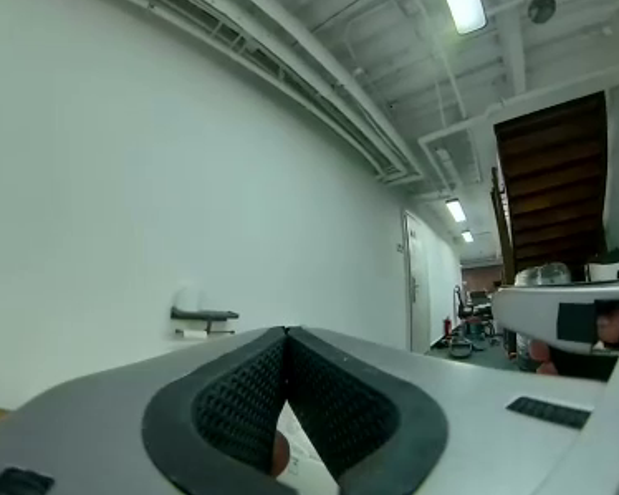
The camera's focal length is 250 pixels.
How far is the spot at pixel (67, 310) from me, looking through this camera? 67.1 cm.
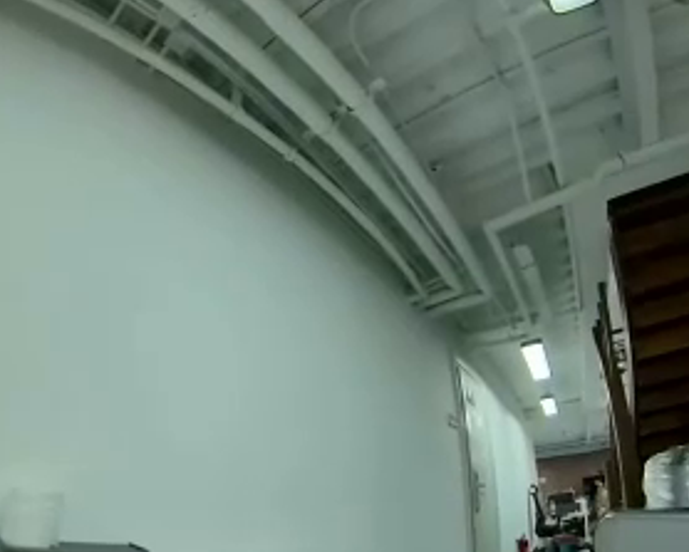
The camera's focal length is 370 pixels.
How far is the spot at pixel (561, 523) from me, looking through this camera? 491.5 cm.
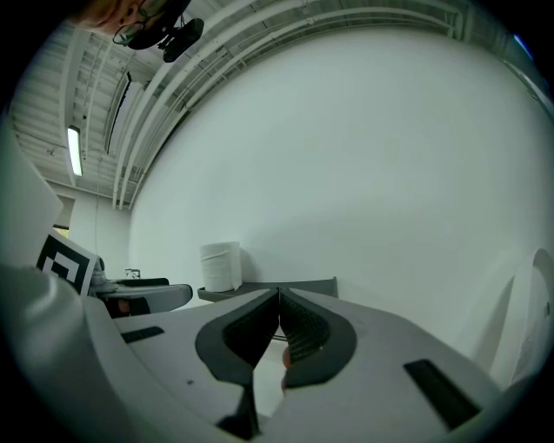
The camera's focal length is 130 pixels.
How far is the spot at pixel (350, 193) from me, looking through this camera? 23.9 cm.
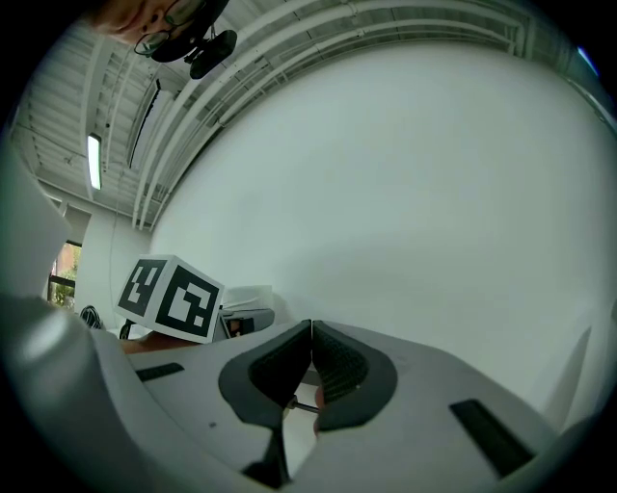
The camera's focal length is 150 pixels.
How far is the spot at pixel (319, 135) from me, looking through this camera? 37.3 cm.
